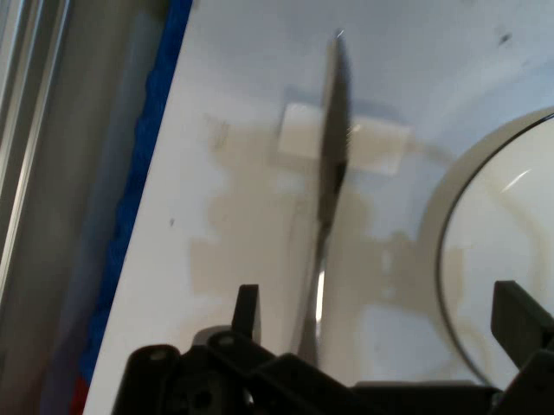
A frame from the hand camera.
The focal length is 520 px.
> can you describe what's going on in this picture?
a table knife is lying on a white surface, with part of a round white dish with a dark rim to its right. black gripper parts show along the bottom and right edges, and they seem to cast shadows over the surface. on the left there's a strip of blue along the edge and some greyish metal-looking stuff beyond it.
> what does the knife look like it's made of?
it looks like it's made of shiny metal, probably steel.
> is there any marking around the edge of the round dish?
yes, there's a thin dark line running around its rim.
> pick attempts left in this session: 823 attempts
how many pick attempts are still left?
823 attempts
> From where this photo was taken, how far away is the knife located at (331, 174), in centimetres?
32.8cm or so.
